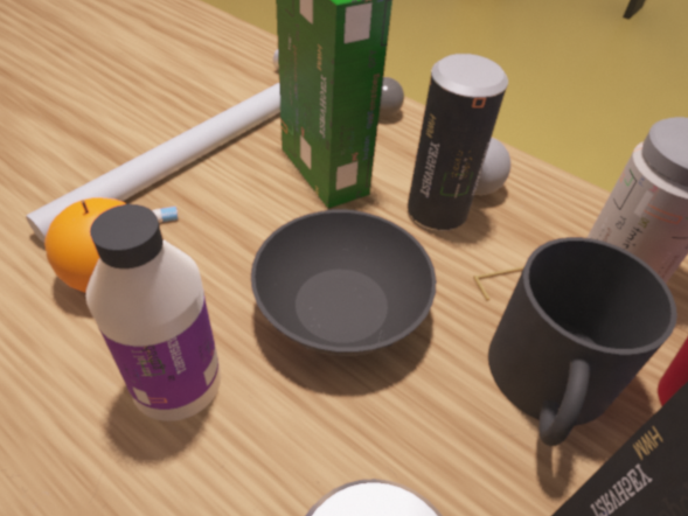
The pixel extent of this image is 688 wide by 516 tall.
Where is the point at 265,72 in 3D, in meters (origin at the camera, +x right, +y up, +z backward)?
(-0.087, 0.207, -0.621)

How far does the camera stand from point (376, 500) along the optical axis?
280 mm

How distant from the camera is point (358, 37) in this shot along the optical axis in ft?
1.22

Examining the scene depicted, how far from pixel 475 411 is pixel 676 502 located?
16.0 centimetres

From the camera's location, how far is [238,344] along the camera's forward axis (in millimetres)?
380

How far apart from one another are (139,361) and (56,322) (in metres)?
0.13

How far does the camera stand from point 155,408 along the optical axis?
1.075ft

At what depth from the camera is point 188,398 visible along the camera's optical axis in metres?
0.33

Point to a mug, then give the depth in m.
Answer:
(592, 311), 0.380 m

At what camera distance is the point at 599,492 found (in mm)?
246

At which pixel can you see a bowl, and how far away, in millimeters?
(344, 281), 417 millimeters

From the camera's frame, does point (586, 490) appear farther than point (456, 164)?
No

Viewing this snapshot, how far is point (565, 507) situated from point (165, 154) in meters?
0.40

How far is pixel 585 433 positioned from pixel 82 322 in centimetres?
34.3

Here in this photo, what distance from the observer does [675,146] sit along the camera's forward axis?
13.61 inches

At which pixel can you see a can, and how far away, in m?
(454, 139), 0.393 m

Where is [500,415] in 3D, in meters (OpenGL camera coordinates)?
(0.101, -0.101, -0.354)

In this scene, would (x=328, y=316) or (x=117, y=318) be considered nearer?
(x=117, y=318)

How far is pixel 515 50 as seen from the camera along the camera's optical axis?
6.674 ft

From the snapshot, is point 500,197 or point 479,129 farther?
point 500,197

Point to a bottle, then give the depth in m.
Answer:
(152, 314), 0.268 m
